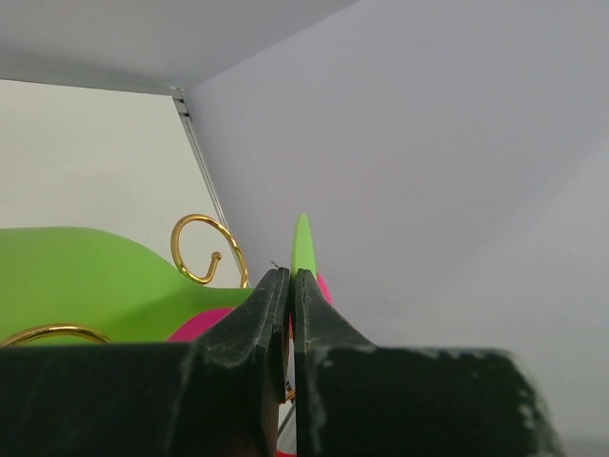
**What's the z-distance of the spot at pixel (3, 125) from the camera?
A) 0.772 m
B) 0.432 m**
B)

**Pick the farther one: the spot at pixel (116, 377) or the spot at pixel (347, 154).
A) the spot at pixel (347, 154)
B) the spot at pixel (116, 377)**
A)

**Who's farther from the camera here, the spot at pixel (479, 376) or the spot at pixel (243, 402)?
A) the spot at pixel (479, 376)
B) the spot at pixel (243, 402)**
B)

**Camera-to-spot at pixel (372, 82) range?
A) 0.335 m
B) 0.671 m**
B)

